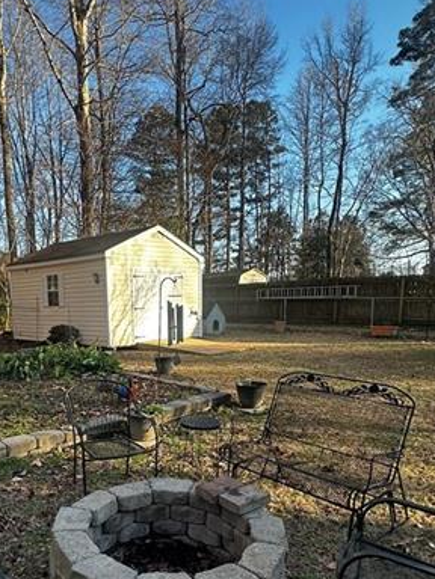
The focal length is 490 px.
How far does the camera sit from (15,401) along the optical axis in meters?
6.20

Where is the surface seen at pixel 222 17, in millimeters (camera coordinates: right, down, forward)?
(-52, -9356, 19967)

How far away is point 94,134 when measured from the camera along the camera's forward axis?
19.2 m

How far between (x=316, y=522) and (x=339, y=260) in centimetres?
2349

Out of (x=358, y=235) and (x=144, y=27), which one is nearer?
(x=144, y=27)

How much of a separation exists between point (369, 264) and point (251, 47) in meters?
11.4

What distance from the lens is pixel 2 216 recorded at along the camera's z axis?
22.3 m

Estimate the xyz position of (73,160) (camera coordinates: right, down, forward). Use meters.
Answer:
(-6.48, -5.48, 22.48)

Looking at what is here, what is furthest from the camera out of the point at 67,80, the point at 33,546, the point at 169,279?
the point at 67,80

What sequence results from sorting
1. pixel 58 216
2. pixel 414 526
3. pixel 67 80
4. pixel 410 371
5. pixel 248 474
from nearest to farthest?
pixel 414 526 → pixel 248 474 → pixel 410 371 → pixel 67 80 → pixel 58 216

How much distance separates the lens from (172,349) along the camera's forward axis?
12.8 metres

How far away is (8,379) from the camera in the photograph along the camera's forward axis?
25.0 ft

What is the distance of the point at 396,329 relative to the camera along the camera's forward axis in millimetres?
16139

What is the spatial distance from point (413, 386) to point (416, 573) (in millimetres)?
6186

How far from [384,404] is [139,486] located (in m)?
2.02

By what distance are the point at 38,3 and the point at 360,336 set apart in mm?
14588

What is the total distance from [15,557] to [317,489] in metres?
2.16

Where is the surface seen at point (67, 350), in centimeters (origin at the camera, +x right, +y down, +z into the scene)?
(-267, 110, 838)

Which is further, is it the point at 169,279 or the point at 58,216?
the point at 58,216

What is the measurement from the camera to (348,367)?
9915mm

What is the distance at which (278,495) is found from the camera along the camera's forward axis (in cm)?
384

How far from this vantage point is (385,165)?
81.0 ft

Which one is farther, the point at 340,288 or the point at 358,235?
the point at 358,235
